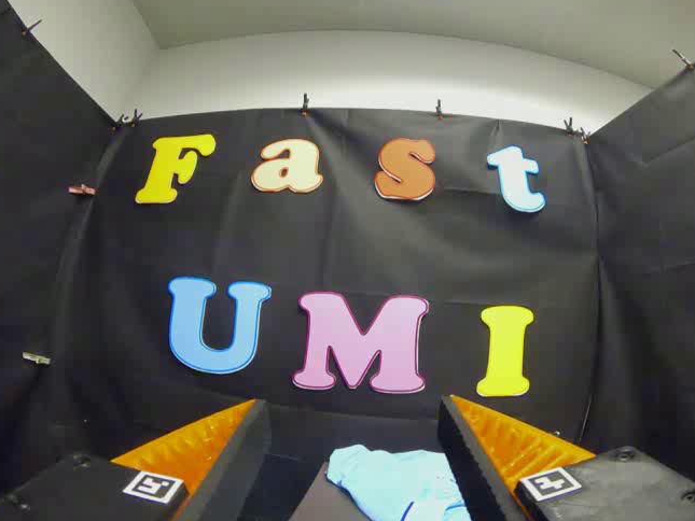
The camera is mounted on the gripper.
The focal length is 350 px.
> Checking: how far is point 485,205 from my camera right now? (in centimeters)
101.9
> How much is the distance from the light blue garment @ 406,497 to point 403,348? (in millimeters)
531
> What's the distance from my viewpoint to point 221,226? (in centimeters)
103.4
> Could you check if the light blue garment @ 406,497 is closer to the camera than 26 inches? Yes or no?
Yes
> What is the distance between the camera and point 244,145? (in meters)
1.151
